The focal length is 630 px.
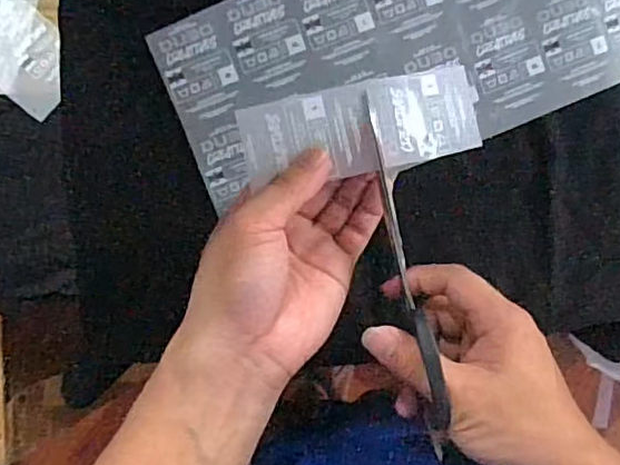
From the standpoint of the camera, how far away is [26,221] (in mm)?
621

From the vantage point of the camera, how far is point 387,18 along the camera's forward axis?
41.7 cm

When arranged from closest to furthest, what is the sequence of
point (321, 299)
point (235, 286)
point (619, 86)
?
1. point (235, 286)
2. point (321, 299)
3. point (619, 86)

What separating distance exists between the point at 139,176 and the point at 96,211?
5.3 centimetres

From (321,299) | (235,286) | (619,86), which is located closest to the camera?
(235,286)

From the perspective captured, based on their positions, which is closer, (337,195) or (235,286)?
(235,286)

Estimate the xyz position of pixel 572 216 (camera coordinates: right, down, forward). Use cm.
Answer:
(18.1, -1.2, 41.5)

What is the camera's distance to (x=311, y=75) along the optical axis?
0.425 meters

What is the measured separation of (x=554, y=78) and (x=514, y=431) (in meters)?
0.239

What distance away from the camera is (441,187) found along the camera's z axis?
0.421 m

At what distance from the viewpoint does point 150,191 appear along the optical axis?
2.111ft

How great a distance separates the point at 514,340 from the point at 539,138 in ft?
0.531

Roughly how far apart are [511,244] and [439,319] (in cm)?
9.3

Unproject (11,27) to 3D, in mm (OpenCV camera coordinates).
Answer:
(-263, -185, 589)

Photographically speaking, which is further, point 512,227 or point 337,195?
point 512,227

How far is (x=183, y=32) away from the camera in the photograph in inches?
16.76

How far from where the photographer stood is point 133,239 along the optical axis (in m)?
0.651

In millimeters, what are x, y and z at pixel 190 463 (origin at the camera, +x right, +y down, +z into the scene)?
(-54, 107, 310)

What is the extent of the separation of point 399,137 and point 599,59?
177 millimetres

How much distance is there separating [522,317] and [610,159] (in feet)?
0.552

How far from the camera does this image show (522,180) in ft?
1.371

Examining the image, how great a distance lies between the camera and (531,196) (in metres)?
0.418
